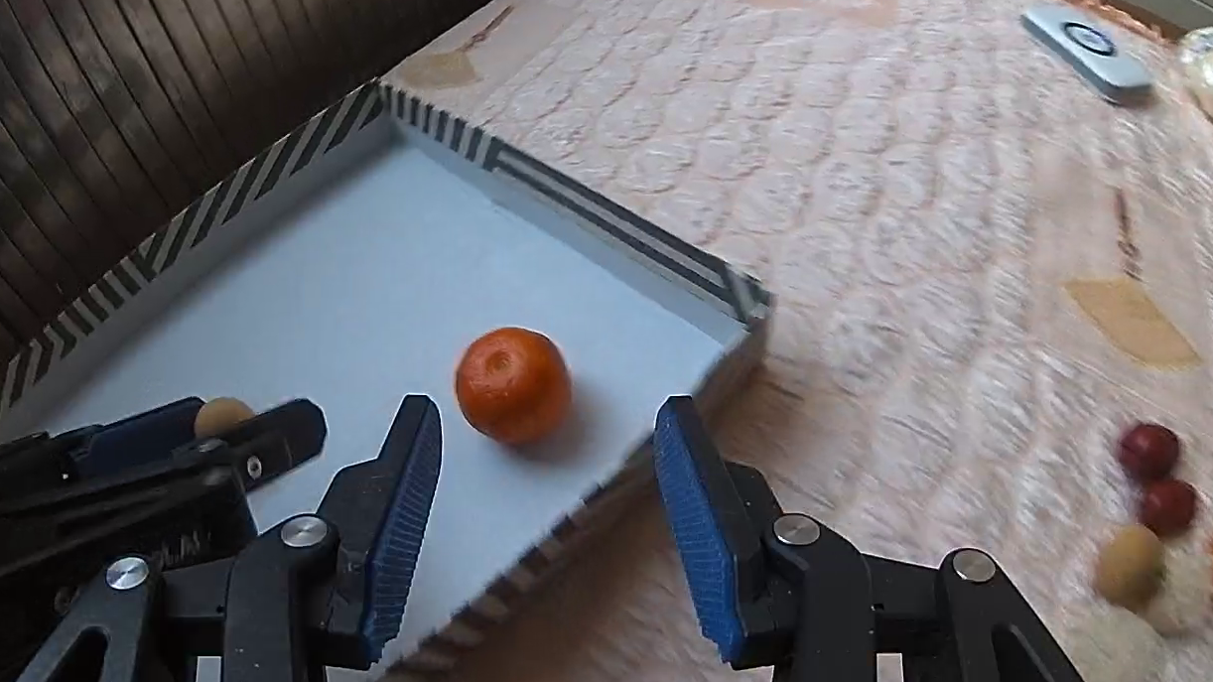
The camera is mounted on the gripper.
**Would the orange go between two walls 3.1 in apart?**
Yes

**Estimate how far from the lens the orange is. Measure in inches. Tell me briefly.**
The orange is at a depth of 6.6 in.

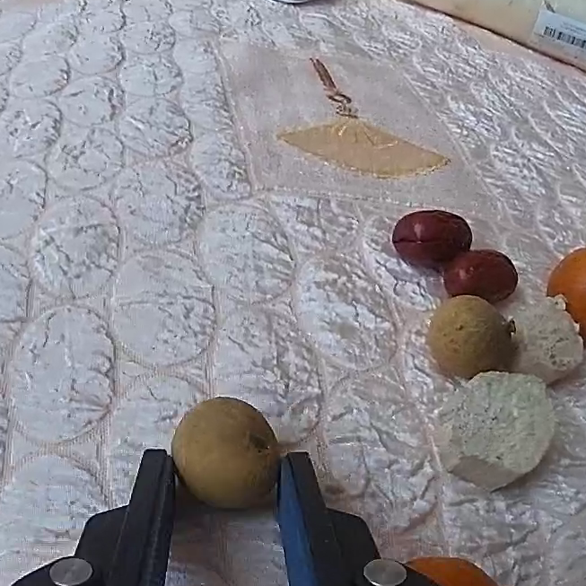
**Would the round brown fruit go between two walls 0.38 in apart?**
No

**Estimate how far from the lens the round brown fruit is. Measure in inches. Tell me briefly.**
The round brown fruit is at a depth of 4.6 in.

